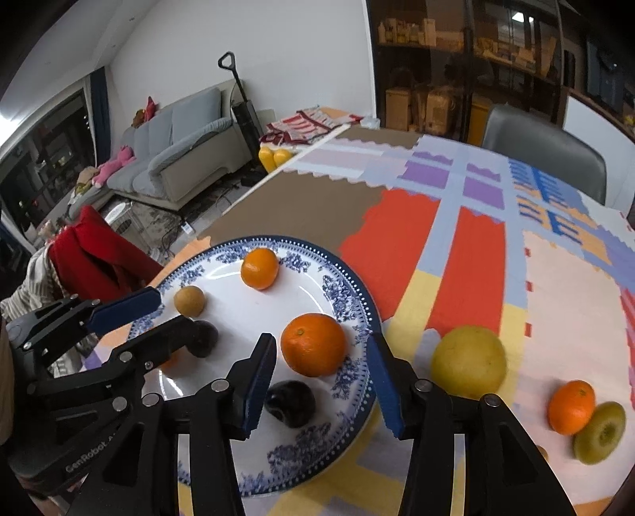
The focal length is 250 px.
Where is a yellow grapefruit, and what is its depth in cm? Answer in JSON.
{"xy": [468, 361], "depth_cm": 10.4}
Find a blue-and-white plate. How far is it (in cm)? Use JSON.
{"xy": [349, 301], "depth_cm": 17.5}
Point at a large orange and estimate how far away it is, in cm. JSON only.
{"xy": [314, 344], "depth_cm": 13.3}
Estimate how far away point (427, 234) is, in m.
0.227
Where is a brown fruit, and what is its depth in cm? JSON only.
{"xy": [189, 301], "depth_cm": 18.2}
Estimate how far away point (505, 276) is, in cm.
18.2
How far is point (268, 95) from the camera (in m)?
1.440
